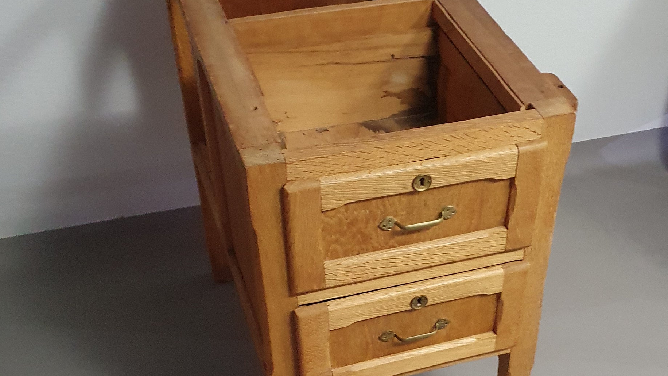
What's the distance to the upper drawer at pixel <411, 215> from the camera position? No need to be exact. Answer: 65 inches
